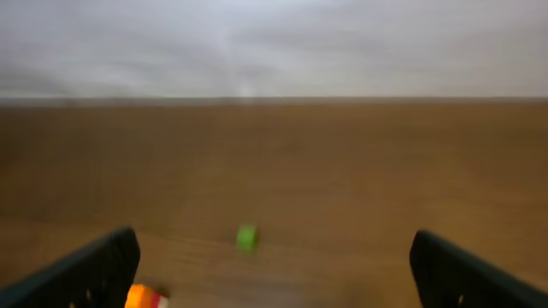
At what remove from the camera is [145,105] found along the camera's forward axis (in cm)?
75.8

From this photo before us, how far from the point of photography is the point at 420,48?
0.56 metres

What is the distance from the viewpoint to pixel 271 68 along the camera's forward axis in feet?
2.15

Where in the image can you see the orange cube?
(140, 297)

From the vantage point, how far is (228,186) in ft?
1.81

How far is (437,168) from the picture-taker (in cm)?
51.9

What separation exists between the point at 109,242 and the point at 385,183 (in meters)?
0.50

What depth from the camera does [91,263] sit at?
0.248 feet

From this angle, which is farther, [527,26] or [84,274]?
[527,26]

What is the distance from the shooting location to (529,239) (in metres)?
0.42

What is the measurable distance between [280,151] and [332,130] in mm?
125

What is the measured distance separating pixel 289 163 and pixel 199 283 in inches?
10.70

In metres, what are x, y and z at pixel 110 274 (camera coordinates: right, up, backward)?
(-0.049, -0.035, -0.083)

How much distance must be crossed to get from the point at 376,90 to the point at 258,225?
42.0cm

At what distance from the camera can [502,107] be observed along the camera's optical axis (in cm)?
59.8

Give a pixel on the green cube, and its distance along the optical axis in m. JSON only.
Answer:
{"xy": [247, 237], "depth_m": 0.463}

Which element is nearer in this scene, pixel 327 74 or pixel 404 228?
pixel 404 228

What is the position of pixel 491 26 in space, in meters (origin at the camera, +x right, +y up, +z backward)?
(0.402, 0.239, -0.511)

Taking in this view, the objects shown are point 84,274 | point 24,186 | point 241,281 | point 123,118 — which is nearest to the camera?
point 84,274
